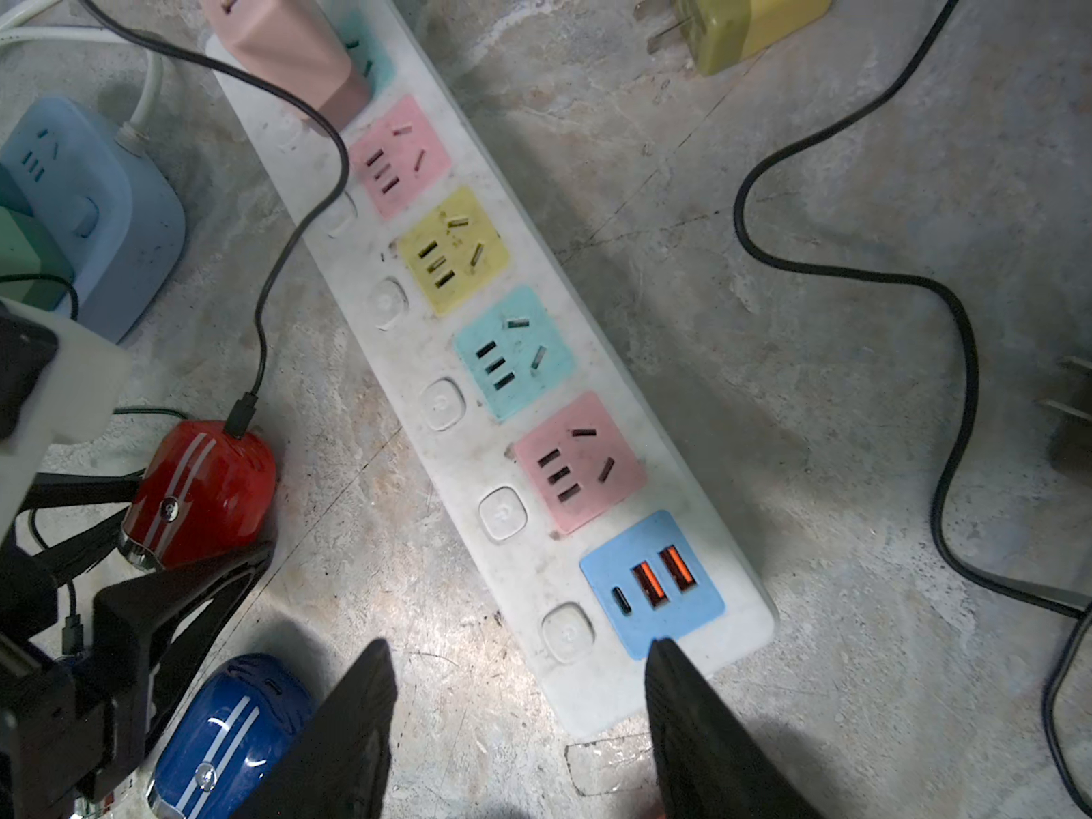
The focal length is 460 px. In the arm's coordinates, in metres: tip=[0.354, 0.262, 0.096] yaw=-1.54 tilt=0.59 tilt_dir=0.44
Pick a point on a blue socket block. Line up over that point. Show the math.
Blue socket block: at (648, 578)
Where the gripper would land: (560, 580)
Gap right in the picture: about 0.028 m
Gap up in the picture: about 0.002 m
Picture right, in the arm's axes = (cos(yaw), sin(yaw)) = (cos(-1.54), sin(-1.54)) = (0.031, -1.000)
Picture up, in the arm's axes = (-sin(yaw), cos(yaw)) = (1.000, 0.031)
Move = gap right * picture right + gap up * picture up = 0.028 * (0.031, -1.000) + 0.002 * (1.000, 0.031) = (0.003, -0.028) m
Goal = tip + move = (0.354, 0.262) + (0.003, -0.028) = (0.357, 0.234) m
Length of the move = sqrt(0.003^2 + (-0.028)^2) = 0.028 m
Already lined up (within 0.02 m)? 0.028 >= 0.02, so no
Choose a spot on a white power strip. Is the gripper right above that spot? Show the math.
White power strip: at (497, 368)
Where the gripper would land: (560, 580)
Gap right in the picture: about -0.022 m
Gap up in the picture: about 0.068 m
Picture right, in the arm's axes = (cos(yaw), sin(yaw)) = (cos(-1.54), sin(-1.54)) = (0.031, -1.000)
Picture up, in the arm's axes = (-sin(yaw), cos(yaw)) = (1.000, 0.031)
Move = gap right * picture right + gap up * picture up = -0.022 * (0.031, -1.000) + 0.068 * (1.000, 0.031) = (0.067, 0.024) m
Goal = tip + move = (0.354, 0.262) + (0.067, 0.024) = (0.421, 0.286) m
Length of the move = sqrt(0.067^2 + 0.024^2) = 0.071 m
Lined up (within 0.02 m)? 0.071 >= 0.02, so no
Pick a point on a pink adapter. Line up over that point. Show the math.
Pink adapter: at (279, 35)
Where the gripper would land: (560, 580)
Gap right in the picture: about -0.083 m
Gap up in the picture: about 0.163 m
Picture right, in the arm's axes = (cos(yaw), sin(yaw)) = (cos(-1.54), sin(-1.54)) = (0.031, -1.000)
Picture up, in the arm's axes = (-sin(yaw), cos(yaw)) = (1.000, 0.031)
Move = gap right * picture right + gap up * picture up = -0.083 * (0.031, -1.000) + 0.163 * (1.000, 0.031) = (0.160, 0.088) m
Goal = tip + move = (0.354, 0.262) + (0.160, 0.088) = (0.514, 0.350) m
Length of the move = sqrt(0.160^2 + 0.088^2) = 0.183 m
Already lined up (within 0.02 m)? 0.183 >= 0.02, so no
